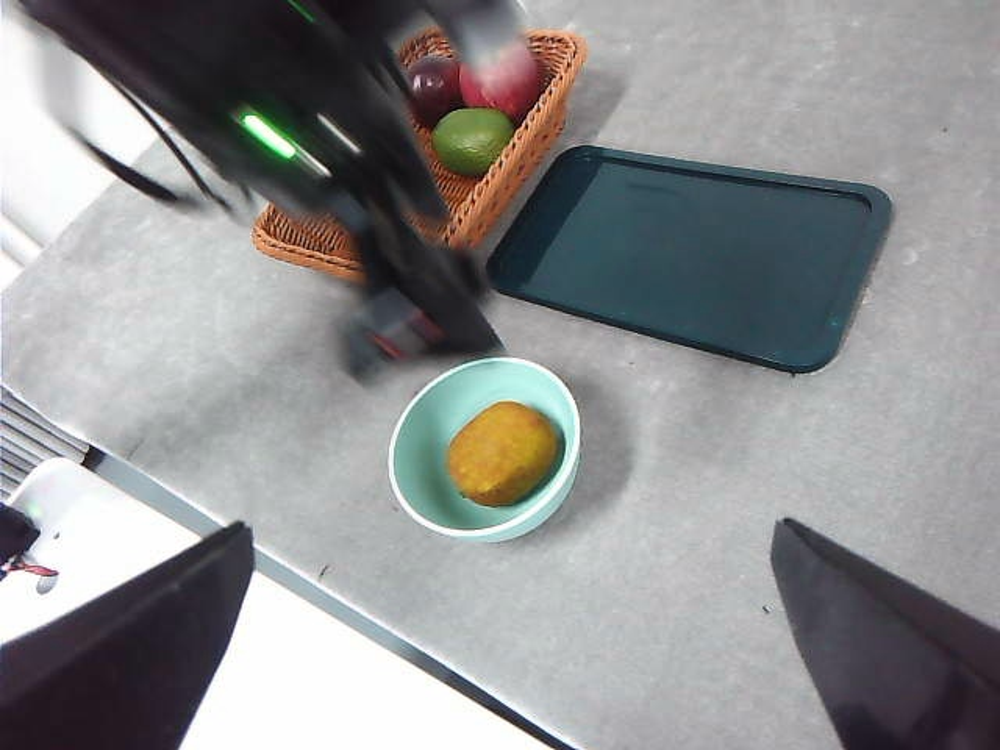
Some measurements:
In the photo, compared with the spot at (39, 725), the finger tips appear higher.
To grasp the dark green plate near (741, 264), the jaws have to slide right.
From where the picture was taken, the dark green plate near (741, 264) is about 0.500 metres away.
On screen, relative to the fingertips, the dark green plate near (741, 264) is higher.
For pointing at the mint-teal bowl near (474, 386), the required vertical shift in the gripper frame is down.
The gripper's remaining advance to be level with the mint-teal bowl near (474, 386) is 0.326 metres.
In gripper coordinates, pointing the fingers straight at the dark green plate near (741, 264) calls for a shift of 0.162 metres right and 0.037 metres down.
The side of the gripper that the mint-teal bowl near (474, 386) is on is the left.
